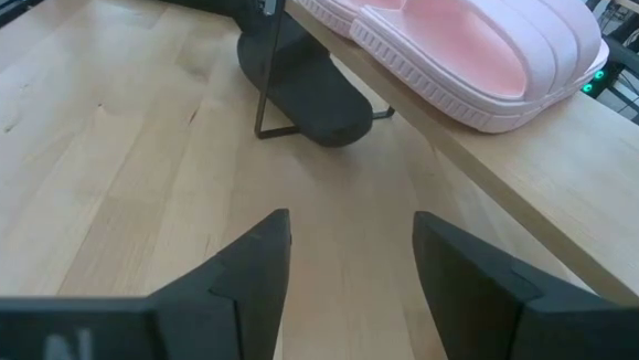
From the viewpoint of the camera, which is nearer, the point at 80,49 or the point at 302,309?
the point at 302,309

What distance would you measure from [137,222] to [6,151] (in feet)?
0.406

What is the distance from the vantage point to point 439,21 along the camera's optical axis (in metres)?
0.201

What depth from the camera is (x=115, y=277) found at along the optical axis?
0.231 metres

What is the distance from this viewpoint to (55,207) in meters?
0.255

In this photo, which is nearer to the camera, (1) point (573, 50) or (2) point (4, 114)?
(1) point (573, 50)

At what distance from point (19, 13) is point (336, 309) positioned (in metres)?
0.498

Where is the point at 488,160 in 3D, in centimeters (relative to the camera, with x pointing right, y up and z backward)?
(8.6, 1.0, -18.1)

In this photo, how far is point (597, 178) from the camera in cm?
19.7

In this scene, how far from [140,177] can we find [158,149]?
0.038 m

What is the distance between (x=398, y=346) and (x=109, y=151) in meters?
0.280

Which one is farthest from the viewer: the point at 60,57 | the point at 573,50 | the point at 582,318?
the point at 60,57

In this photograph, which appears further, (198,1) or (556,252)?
(198,1)

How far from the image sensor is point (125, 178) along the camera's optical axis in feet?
0.953

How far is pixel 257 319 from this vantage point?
7.0 centimetres

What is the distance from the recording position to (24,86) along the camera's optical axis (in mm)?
335

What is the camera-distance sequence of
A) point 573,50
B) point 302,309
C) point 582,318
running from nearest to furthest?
point 582,318 < point 573,50 < point 302,309

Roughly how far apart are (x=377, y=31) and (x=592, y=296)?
0.168 metres

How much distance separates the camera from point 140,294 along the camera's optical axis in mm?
228

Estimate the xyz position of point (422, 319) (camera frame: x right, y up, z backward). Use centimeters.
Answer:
(7.7, -10.5, -27.1)

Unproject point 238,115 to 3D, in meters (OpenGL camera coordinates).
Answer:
(-0.088, 0.071, -0.392)

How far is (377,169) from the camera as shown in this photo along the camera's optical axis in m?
0.389

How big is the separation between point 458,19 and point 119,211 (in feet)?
0.863
